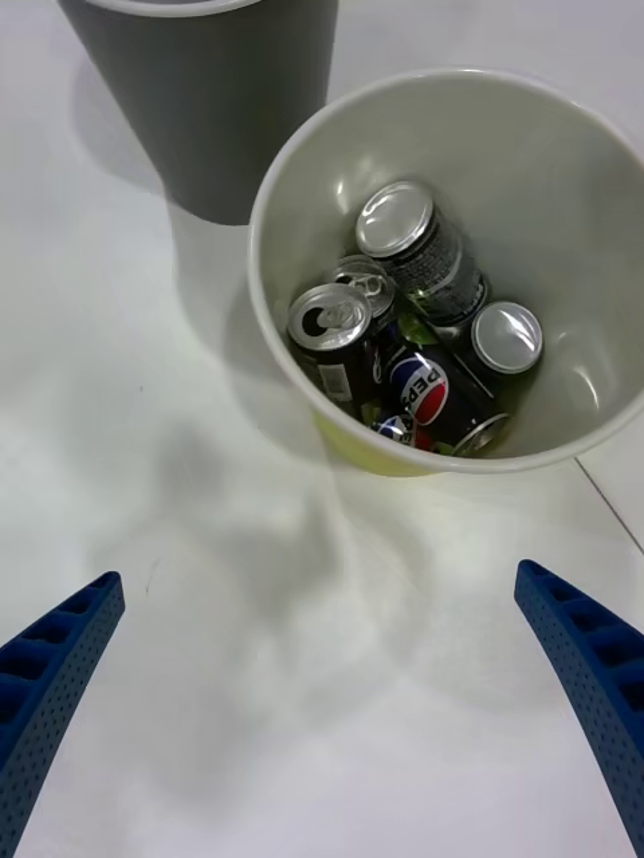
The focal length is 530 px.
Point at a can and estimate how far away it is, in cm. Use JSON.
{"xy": [405, 231], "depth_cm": 31.0}
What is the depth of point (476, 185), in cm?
32.1
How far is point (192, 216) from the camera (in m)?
0.500
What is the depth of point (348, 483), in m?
0.447
